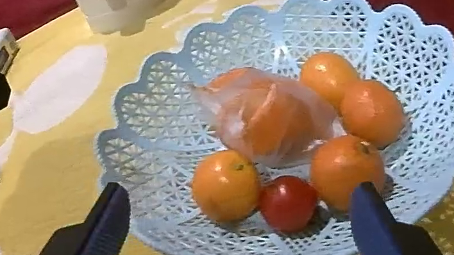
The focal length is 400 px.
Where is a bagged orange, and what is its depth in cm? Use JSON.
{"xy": [273, 118], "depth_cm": 20.0}
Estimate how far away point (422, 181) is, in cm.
17.4
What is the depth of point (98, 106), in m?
0.37
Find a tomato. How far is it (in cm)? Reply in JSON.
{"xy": [287, 203], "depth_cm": 18.8}
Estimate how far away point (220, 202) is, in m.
0.19
